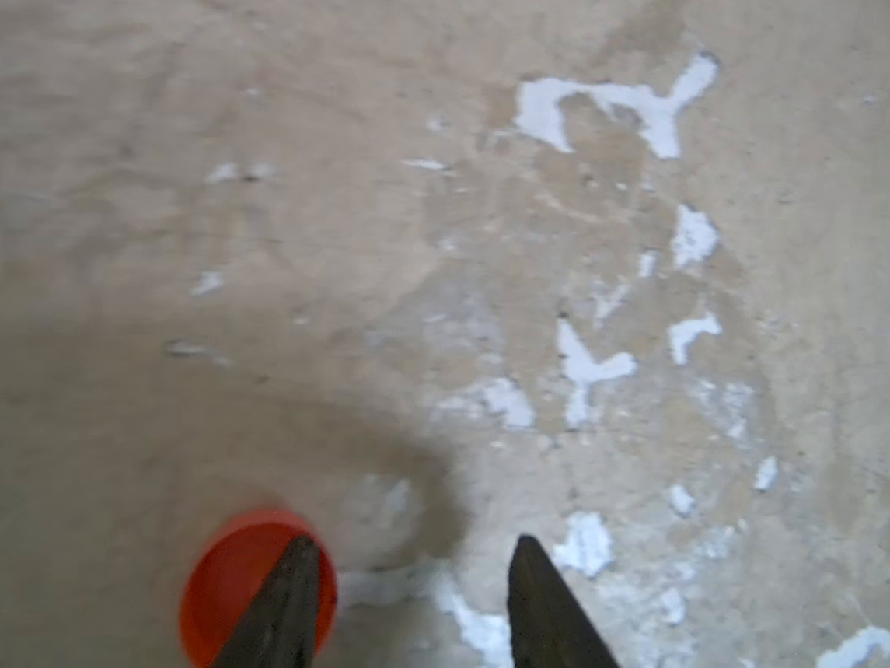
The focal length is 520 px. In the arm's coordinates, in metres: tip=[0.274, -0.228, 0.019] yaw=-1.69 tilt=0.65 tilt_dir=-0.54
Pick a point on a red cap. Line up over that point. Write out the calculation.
Red cap: pixel (242, 554)
Spot straight below the gripper: (404, 547)
Error right in the picture: about -0.031 m
Error up in the picture: about 0.003 m
Picture right, in the arm's axes = (cos(yaw), sin(yaw)) = (cos(-1.69), sin(-1.69)) = (-0.119, -0.993)
Picture up, in the arm's axes = (-sin(yaw), cos(yaw)) = (0.993, -0.119)
Move = error right * picture right + error up * picture up = -0.031 * (-0.119, -0.993) + 0.003 * (0.993, -0.119) = (0.007, 0.030) m
Target = tip + move = (0.274, -0.228) + (0.007, 0.030) = (0.281, -0.198) m
Distance to move = sqrt(0.007^2 + 0.030^2) = 0.031 m
Lined up to begin with (within 0.02 m)? 0.031 >= 0.02, so no
